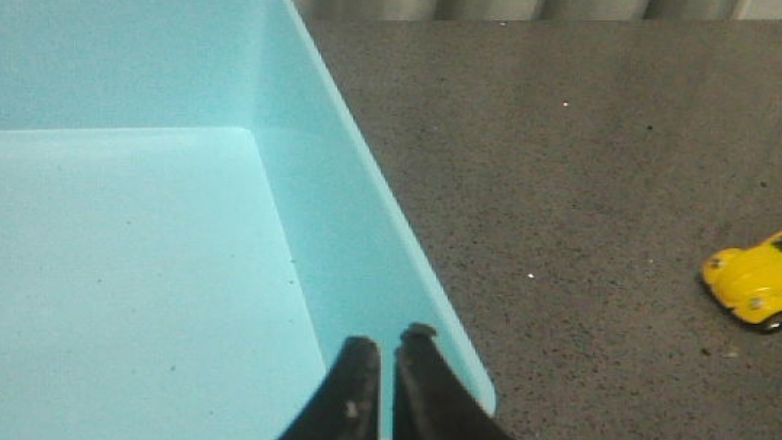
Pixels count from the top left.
How far forward along the gripper's pointing direction does the yellow beetle sit relative to the gripper's fingertips?

234 millimetres

Give the lateral move that would center the gripper on the yellow beetle.

right 204 millimetres

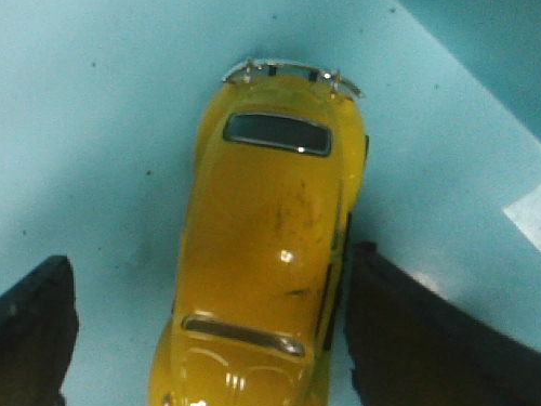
Give the lateral move that would center the gripper on the yellow beetle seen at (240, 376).

right 8 millimetres

